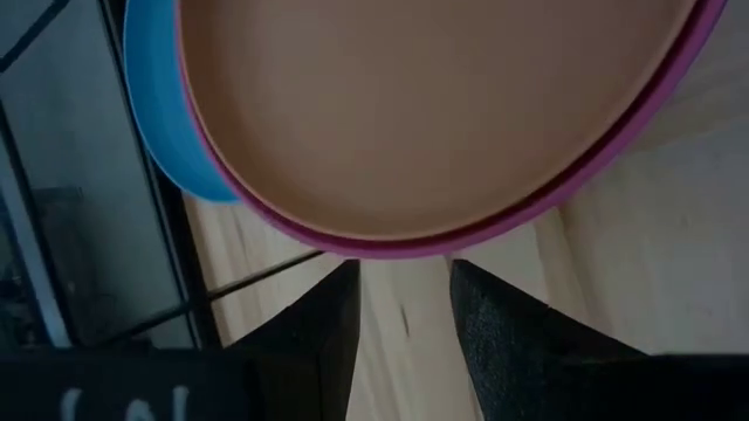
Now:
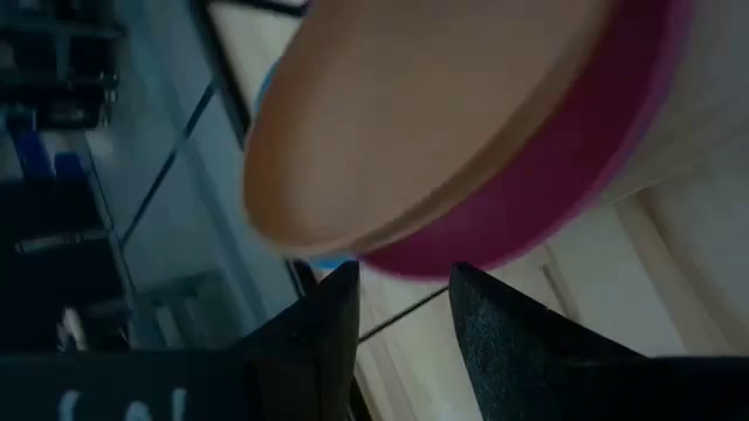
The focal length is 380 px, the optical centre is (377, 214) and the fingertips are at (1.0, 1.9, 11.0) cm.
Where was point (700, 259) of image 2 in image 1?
[593, 257]
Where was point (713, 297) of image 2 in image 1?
[594, 295]
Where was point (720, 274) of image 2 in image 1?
[606, 274]
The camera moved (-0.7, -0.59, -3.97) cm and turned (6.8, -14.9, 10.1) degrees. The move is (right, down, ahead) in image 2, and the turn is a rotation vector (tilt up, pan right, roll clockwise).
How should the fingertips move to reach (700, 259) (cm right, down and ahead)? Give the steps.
Match in image 1: (593, 257)
Lens distortion: small
Without the rotation = (593, 257) rotated by (-6.8, 14.9, -10.1) degrees = (766, 260)
Parallax in x = 766 − 700 = 66 px
Pixels from centre = 766 − 377 = 389 px
Depth = (focal length × move right − pixels from centre × move ahead) ÷ parallax = (380 × (-0.7) − 389 × (-3.97)) ÷ 66 = (-266 − (-1544.33)) ÷ 66 = 1278.33 ÷ 66 = 19.4 cm
Right of the camera ≈ 16.8 cm
Down from the camera ≈ 2.3 cm
From the fingertips = (right, down, depth) − fingertips = (16.8, 2.3, 19.4) − (1.0, 1.9, 11.0) = (15.8, 0.4, 8.4) cm
Between the fingers? no
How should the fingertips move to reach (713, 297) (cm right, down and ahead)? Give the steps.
Match in image 1: (594, 295)
Lens distortion: small
Without the rotation = (594, 295) rotated by (-6.8, 14.9, -10.1) degrees = (782, 308)
Parallax in x = 782 − 713 = 69 px
Pixels from centre = 782 − 377 = 405 px
Depth = (focal length × move right − pixels from centre × move ahead) ÷ parallax = (380 × (-0.7) − 405 × (-3.97)) ÷ 69 = (-266 − (-1607.85)) ÷ 69 = 1341.85 ÷ 69 = 19.4 cm
Right of the camera ≈ 17.4 cm
Down from the camera ≈ 4.3 cm
From the fingertips = (right, down, depth) − fingertips = (17.4, 4.3, 19.4) − (1.0, 1.9, 11.0) = (16.4, 2.4, 8.4) cm
Between the fingers? no
